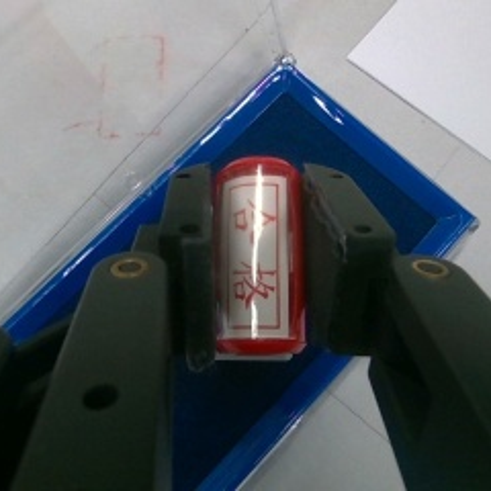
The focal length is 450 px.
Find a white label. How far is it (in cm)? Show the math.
Position in the image: (258, 254)
Endpoints: (254, 176), (254, 338)
Size in pixels = 338 - 176 = 162 px
Real size ≈ 3.8 cm
Distance = focal length × real size / size in pixels = 450 × 3.8 / 162 = 10.6 cm
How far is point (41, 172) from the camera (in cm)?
16.4
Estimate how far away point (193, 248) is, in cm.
8.4
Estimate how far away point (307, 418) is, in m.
0.14
